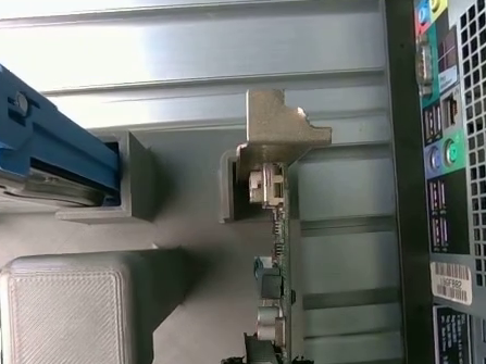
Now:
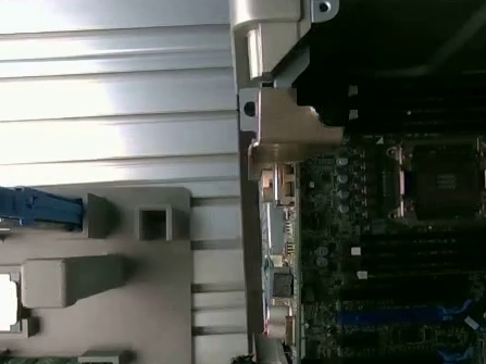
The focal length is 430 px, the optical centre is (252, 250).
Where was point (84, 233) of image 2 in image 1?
[123, 207]
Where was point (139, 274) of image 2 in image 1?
[211, 281]
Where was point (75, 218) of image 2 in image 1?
[108, 179]
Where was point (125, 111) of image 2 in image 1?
[180, 2]
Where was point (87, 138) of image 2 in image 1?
[115, 50]
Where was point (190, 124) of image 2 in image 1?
[293, 22]
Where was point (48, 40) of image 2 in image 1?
out of view
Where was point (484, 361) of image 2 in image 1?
out of view
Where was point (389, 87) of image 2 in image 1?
out of view
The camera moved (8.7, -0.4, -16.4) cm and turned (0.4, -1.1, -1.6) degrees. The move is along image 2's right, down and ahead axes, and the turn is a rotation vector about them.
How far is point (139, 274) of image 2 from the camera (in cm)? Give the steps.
Match in image 1: (211, 281)
Lens distortion: small
Corrected for the turn = (211, 281) rotated by (-0.4, 1.1, 1.6) degrees = (218, 283)
Parallax in x = 218 - 139 = 79 px
Pixels from centre = 218 - 252 = -34 px
Depth = (focal length * move right - pixels from centre * move ahead) / parallax = (430 * 8.7 - (-34) * (-16.4)) / 79 = (3741 - 557.6) / 79 = 3183.4 / 79 = 40.3 cm
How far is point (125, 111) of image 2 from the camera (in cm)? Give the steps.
Match in image 1: (180, 2)
Lens distortion: small
Corrected for the turn = (180, 2) rotated by (-0.4, 1.1, 1.6) degrees = (196, 5)
Parallax in y = 5 - 111 = -106 px
Pixels from centre = 5 - 250 = -245 px
Depth = (focal length * move down - pixels from centre * move ahead) / parallax = (430 * (-0.4) - (-245) * (-16.4)) / (-106) = (-172 - 4018) / (-106) = -4190 / (-106) = 39.5 cm
